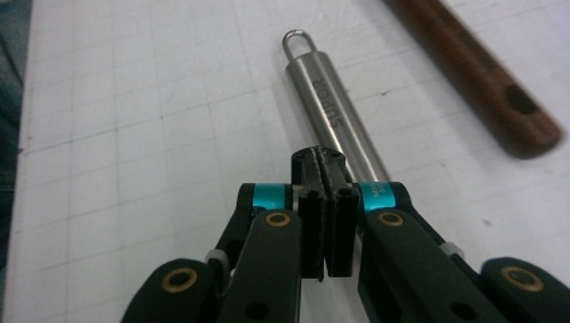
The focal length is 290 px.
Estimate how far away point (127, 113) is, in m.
0.147
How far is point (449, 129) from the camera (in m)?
0.129
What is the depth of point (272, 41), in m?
0.155
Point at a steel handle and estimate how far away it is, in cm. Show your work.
Location: (328, 108)
Opposite edges: (309, 120), (350, 100)
Size in the image = √((350 − 309)² + (120 − 100)²) = 46 px
Physical size ≈ 2.1 cm
Depth = focal length × physical size / size in the image = 290 × 2.1 / 46 = 13.2 cm
